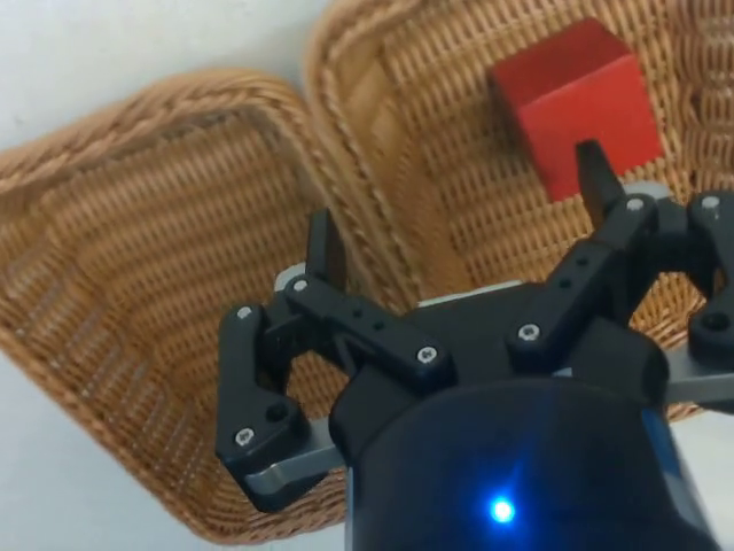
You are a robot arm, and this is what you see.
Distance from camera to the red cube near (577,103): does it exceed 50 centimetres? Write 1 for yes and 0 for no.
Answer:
0
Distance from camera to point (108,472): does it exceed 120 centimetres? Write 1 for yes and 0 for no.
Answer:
0
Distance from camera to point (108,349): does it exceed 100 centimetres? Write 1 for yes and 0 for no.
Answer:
0
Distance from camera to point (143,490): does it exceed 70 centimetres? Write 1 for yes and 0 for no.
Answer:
0
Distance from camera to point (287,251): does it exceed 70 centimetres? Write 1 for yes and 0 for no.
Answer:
0
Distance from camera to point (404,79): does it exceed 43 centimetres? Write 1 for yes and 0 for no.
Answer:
0
